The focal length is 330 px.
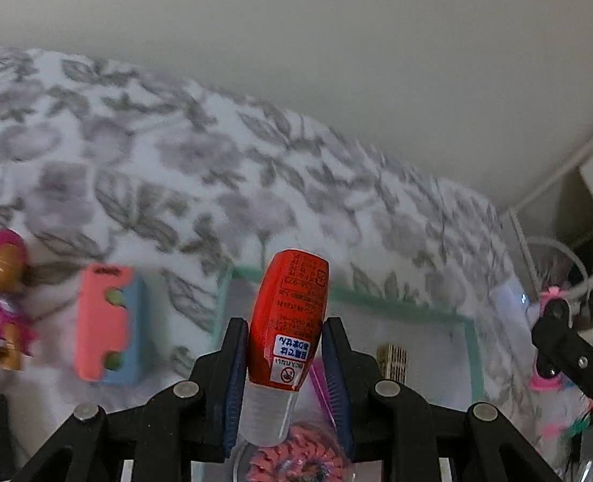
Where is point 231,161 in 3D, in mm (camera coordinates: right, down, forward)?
(-56, -69, 277)

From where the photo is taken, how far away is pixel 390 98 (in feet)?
1.195

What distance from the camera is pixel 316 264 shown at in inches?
4.92

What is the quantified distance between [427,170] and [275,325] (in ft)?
1.328

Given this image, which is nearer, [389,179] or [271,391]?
[271,391]

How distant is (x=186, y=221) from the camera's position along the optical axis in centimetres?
22.2

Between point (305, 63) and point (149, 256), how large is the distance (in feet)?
0.867

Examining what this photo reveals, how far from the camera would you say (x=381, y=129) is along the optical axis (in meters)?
0.398

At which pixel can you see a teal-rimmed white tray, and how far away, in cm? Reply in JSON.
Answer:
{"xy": [470, 330], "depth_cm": 26.8}

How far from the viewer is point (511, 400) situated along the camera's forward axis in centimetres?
28.4

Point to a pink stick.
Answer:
[319, 384]

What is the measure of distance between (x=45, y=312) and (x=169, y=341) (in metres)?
0.082

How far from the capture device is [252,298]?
216 mm

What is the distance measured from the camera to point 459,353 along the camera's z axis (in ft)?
0.887

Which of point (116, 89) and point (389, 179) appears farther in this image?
point (389, 179)

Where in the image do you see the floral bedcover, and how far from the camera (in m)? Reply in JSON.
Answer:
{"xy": [68, 176], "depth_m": 0.190}

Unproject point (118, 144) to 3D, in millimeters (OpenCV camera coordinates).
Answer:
(-145, -80, 234)

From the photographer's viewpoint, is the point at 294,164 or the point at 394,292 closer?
the point at 394,292

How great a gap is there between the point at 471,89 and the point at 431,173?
0.133 meters

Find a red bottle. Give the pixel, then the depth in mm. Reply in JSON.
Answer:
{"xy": [290, 320], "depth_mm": 111}

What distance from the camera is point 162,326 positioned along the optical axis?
18.6 cm
